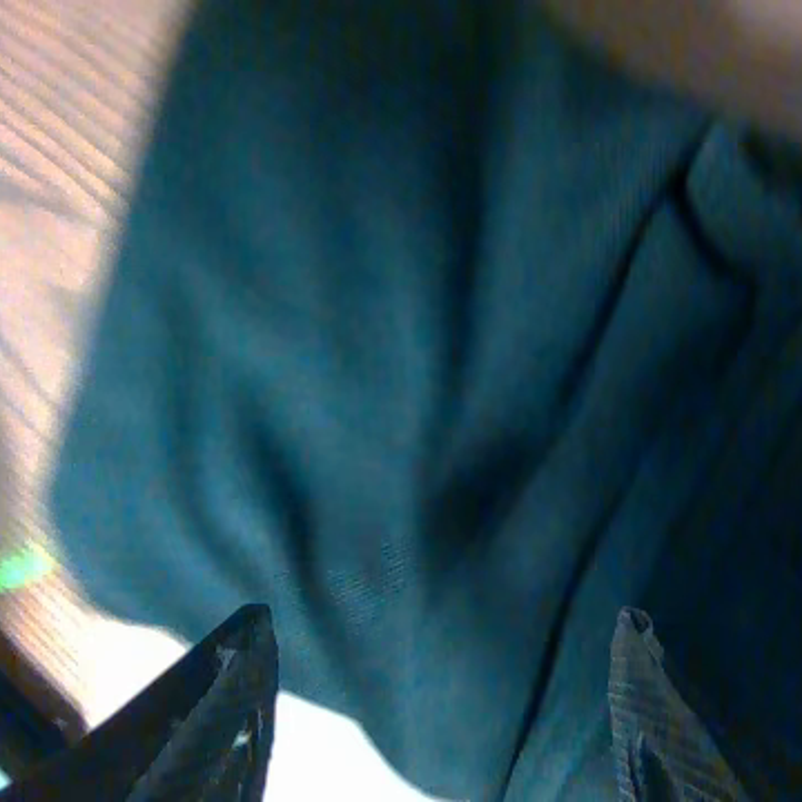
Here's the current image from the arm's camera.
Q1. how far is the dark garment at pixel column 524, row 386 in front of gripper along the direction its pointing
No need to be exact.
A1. About 90 mm.

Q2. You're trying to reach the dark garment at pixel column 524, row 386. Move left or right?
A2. The dark garment at pixel column 524, row 386? right.

